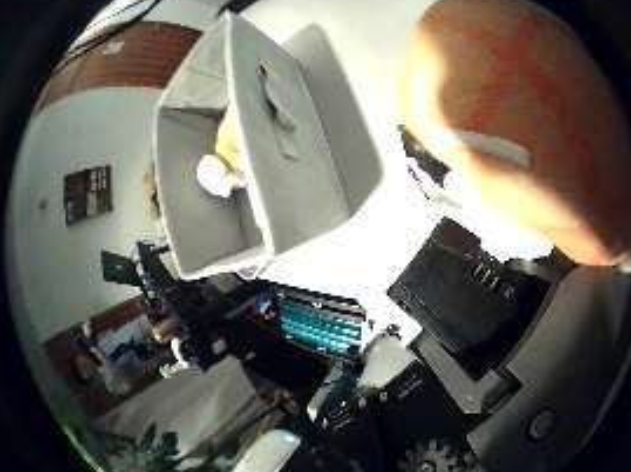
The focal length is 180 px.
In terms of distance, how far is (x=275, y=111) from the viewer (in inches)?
6.23

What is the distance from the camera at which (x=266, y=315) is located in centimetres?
113.5

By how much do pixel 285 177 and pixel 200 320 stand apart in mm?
833

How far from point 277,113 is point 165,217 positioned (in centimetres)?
23.6

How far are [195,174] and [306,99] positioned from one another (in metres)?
0.24

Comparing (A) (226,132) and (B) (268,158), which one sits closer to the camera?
(B) (268,158)

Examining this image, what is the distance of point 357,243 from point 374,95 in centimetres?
21.6

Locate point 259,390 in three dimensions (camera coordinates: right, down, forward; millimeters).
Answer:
(-481, 1249, 1101)

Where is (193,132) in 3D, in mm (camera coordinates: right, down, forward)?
(-249, -210, 287)

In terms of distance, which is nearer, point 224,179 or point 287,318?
point 224,179

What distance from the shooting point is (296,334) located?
1.460 ft

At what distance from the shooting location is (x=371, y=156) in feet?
0.73

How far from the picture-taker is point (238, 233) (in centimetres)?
34.6

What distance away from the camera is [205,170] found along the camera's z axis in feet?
0.83

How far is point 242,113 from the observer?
0.383ft

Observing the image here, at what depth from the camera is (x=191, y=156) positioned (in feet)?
0.93

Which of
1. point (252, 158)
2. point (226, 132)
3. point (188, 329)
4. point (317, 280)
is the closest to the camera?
point (252, 158)

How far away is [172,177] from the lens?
0.821ft

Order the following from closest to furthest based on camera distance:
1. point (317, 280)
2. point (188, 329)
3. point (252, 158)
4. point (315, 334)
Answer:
1. point (252, 158)
2. point (317, 280)
3. point (315, 334)
4. point (188, 329)

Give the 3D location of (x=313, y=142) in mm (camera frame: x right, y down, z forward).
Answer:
(-4, -118, 209)

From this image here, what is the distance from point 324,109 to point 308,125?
2.55 inches

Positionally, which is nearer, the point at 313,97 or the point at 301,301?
the point at 313,97

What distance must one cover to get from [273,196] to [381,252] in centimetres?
17.7
